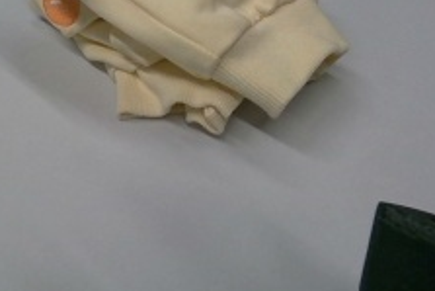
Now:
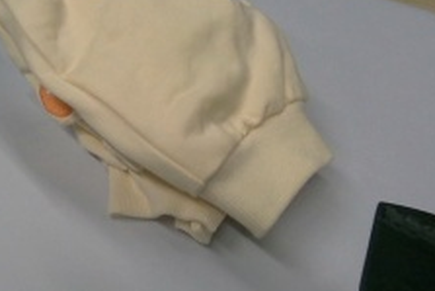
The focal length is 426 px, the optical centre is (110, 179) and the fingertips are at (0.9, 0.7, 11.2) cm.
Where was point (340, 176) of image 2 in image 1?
[354, 75]
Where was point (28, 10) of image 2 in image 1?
out of view
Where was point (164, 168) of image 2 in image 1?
[176, 47]
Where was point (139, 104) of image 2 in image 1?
out of view
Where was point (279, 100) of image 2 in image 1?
out of view
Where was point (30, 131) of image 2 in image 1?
[32, 50]
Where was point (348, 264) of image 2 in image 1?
[365, 151]
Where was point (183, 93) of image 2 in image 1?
out of view
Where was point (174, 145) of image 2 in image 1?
[186, 21]
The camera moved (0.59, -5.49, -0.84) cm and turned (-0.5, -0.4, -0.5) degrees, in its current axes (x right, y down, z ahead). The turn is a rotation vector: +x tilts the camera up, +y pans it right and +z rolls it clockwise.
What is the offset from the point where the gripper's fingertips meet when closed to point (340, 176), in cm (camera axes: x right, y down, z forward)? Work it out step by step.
Same point in image 1: (354, 75)
Lens distortion: small
With the camera's turn undone = (354, 75) rotated by (0.5, 0.4, 0.5) degrees = (359, 73)
Shift in y = 73 - 176 = -103 px
Pixels from centre = 73 - 179 = -106 px
Depth = (focal length * move down - pixels from centre * move ahead) / shift = (426 * (-5.49) - (-106) * (-0.84)) / (-103) = (-2338.74 - 89.04) / (-103) = -2427.78 / (-103) = 23.6 cm
Right of the camera = (x - centre x) * depth / focal length = (340 - 110) * 23.6 / 426 = 12.7 cm
Down from the camera = (y - centre y) * depth / focal length = (176 - 179) * 23.6 / 426 = -0.2 cm
Offset = (right, down, depth) - fingertips = (12.7, -0.2, 23.6) - (0.9, 0.7, 11.2) = (11.8, -0.9, 12.4) cm
Between the fingers? no
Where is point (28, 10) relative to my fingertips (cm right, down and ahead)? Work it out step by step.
Same point in image 1: out of view, so can't triangulate
Depth ~ 22.9 cm
Right of the camera = (x - centre x) * depth / focal length = (28 - 110) * 22.9 / 426 = -4.4 cm
Down from the camera = (y - centre y) * depth / focal length = (10 - 179) * 22.9 / 426 = -9.1 cm
Offset = (right, down, depth) - fingertips = (-4.4, -9.1, 22.9) - (0.9, 0.7, 11.2) = (-5.3, -9.8, 11.7) cm
Between the fingers? no
